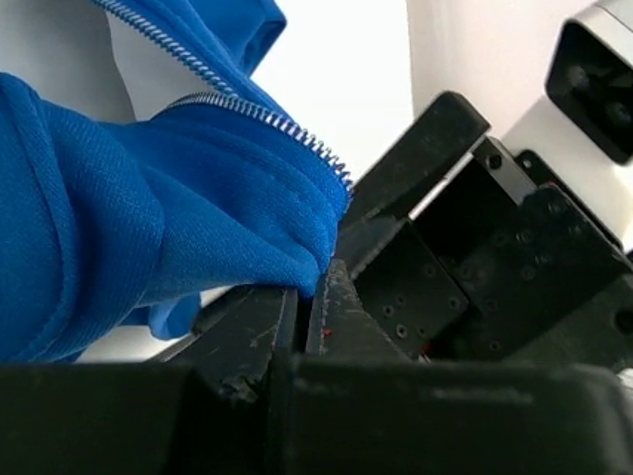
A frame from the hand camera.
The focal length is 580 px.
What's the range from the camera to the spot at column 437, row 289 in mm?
210 mm from the camera.
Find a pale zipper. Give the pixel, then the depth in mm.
column 255, row 113, 141 mm
